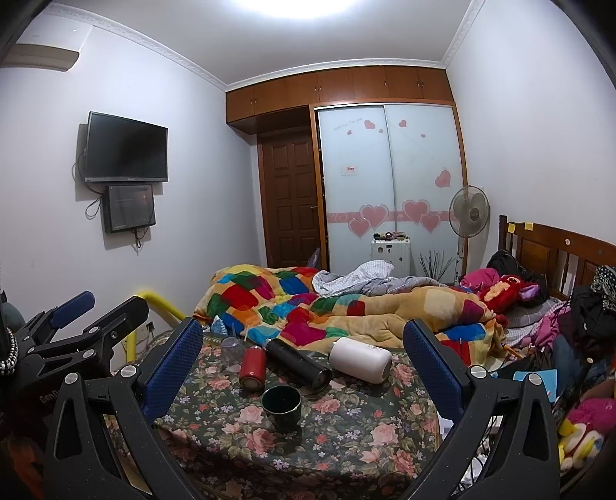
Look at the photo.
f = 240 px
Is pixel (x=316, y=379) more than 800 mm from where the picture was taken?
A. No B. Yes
A.
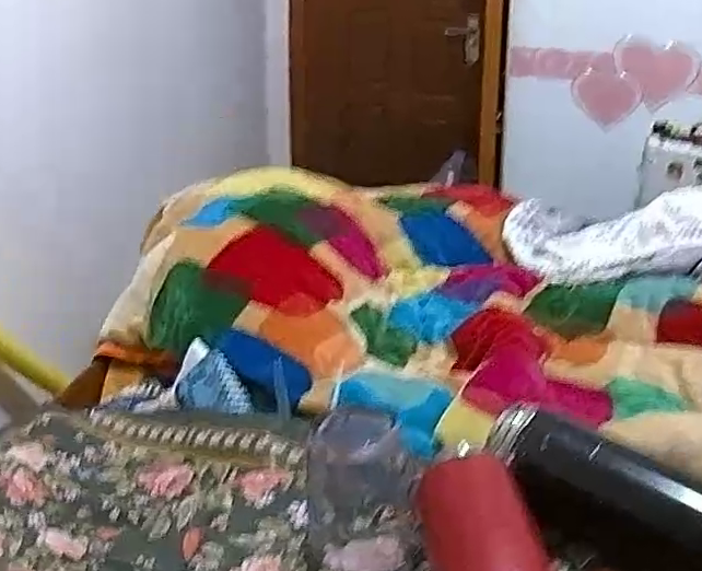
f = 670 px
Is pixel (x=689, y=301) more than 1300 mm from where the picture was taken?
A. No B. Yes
A.
